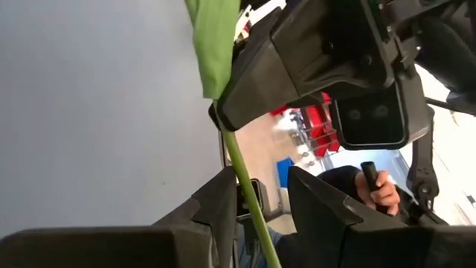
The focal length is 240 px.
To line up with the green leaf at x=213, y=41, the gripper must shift left.
